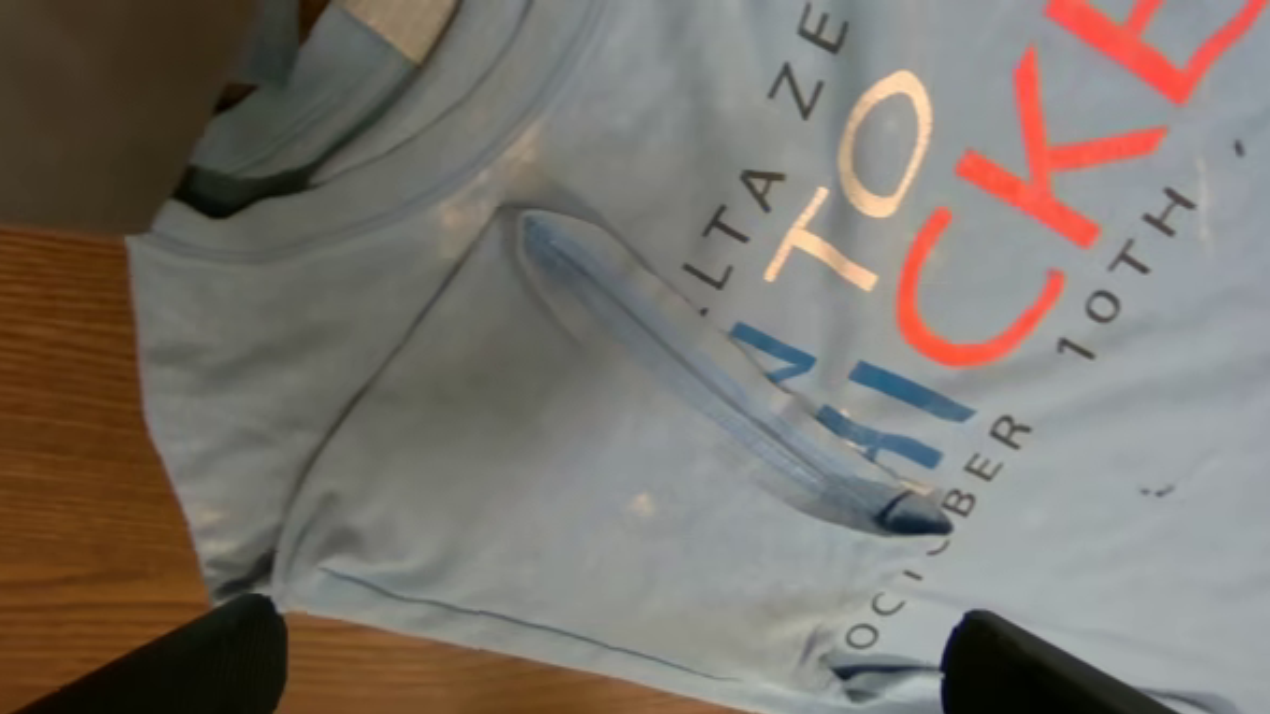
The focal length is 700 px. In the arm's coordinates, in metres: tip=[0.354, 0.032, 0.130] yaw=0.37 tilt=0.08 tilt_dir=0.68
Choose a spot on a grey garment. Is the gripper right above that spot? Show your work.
Grey garment: at (74, 82)
Going straight down, the gripper lands at: (582, 310)
Offset right in the picture ≈ -0.102 m
Offset up in the picture ≈ 0.067 m
Picture right, in the arm's axes = (cos(yaw), sin(yaw)) = (cos(0.37), sin(0.37)) = (0.932, 0.362)
Picture up, in the arm's axes = (-sin(yaw), cos(yaw)) = (-0.362, 0.932)
Move = offset right · picture right + offset up · picture up = -0.102 · (0.932, 0.362) + 0.067 · (-0.362, 0.932) = (-0.119, 0.026) m
Goal = tip + move = (0.354, 0.032) + (-0.119, 0.026) = (0.235, 0.058) m
Length of the move = √((-0.119)² + 0.026²) = 0.122 m
Lined up (within 0.02 m)? 0.122 ≥ 0.02, so no
